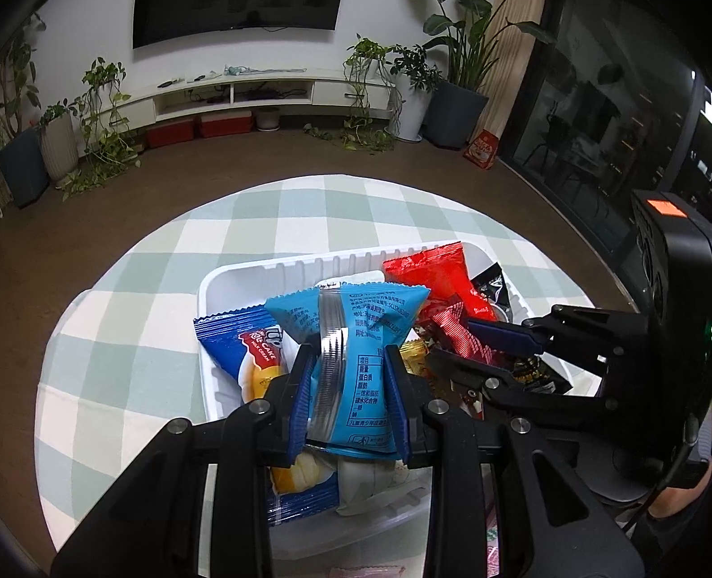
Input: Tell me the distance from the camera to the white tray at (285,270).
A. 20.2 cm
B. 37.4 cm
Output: A. 20.2 cm
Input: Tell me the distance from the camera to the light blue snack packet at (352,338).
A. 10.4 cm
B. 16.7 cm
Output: A. 10.4 cm
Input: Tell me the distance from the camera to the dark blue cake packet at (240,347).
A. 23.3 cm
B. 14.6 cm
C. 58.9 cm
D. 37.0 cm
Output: B. 14.6 cm
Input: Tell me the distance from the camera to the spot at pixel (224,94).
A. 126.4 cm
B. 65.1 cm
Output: A. 126.4 cm
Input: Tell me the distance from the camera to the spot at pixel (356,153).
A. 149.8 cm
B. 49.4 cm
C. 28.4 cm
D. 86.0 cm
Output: A. 149.8 cm
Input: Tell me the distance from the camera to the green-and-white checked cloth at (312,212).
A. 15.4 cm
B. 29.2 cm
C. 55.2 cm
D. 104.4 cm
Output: B. 29.2 cm
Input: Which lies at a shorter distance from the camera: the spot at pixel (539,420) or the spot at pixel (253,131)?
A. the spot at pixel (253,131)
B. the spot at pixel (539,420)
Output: B. the spot at pixel (539,420)
